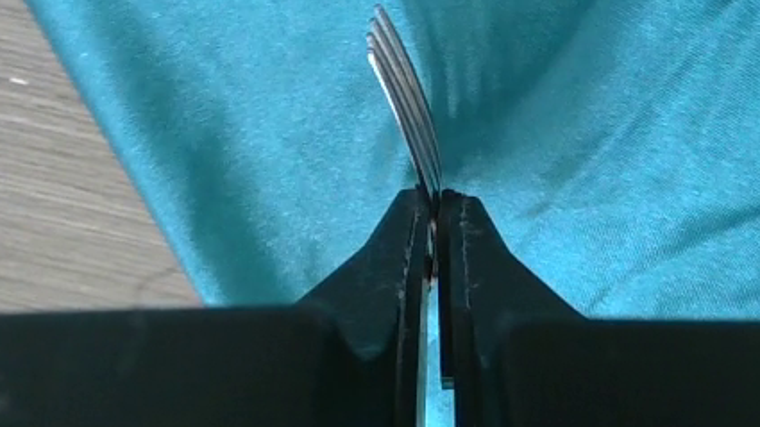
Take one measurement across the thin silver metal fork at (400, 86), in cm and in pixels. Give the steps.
Physical size ≈ 3.9 cm
Endpoints: (374, 19), (441, 188)
Apparent size = √((441 - 374)² + (188 - 19)²) = 182 px
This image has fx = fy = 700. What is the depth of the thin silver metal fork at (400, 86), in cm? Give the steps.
Distance = focal length · physical size / apparent size = 700 · 3.9 / 182 = 15.0 cm
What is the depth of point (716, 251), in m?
0.162
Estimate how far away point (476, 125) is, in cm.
15.4
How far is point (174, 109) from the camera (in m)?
0.159
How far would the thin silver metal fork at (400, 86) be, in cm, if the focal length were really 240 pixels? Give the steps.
Distance = focal length · physical size / apparent size = 240 · 3.9 / 182 = 5.1 cm
